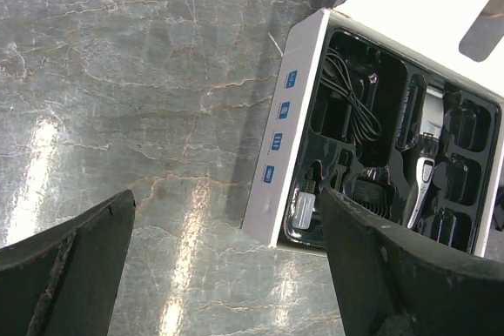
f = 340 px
If someone blew on the black-and-silver clipper from the side facing away from the middle of the photo, which way would it drift in the image, right or left?
left
A hand reaching in from which edge of the photo is less likely to knock the black-and-silver clipper, left or right?
left
